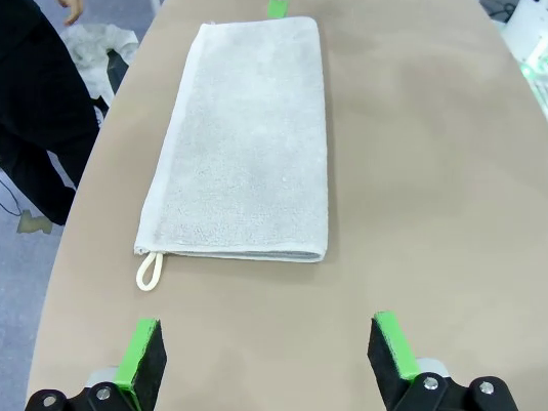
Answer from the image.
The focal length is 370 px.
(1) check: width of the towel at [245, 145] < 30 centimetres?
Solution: Yep
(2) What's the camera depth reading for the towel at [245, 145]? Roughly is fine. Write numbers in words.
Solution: Thirty-nine centimetres
